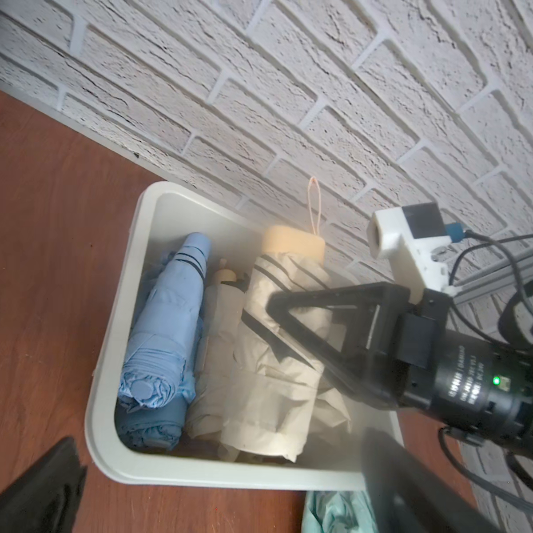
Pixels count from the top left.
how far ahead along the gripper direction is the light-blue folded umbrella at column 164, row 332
Approx. 10.9 cm.
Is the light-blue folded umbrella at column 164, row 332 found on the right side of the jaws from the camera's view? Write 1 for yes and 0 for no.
0
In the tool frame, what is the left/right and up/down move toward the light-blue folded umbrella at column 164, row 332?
Left 4.4 cm; down 4.1 cm.
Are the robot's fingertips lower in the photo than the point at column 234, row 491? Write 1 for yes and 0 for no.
0.
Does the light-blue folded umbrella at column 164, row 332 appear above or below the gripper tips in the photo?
Above.
